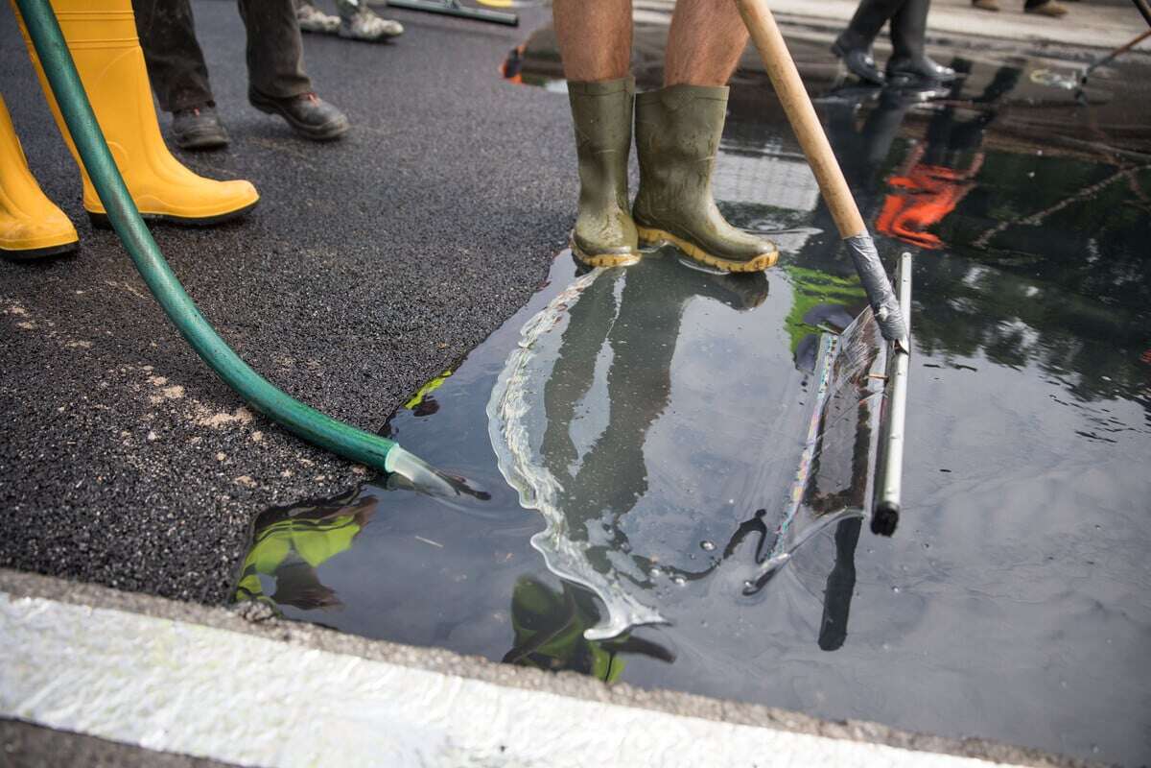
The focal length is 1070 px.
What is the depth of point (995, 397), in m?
1.35
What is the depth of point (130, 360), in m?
1.31
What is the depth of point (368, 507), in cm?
110.9
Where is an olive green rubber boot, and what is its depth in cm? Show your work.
Location: (604, 172)
Edge pixels: (602, 84), (604, 266)
Apparent size = √((604 − 602)² + (266 − 84)²) = 182 px
Actual size ≈ 28.0 cm
Depth = focal length × actual size ÷ apparent size = 1070 × 28.0 ÷ 182 = 164.6 cm
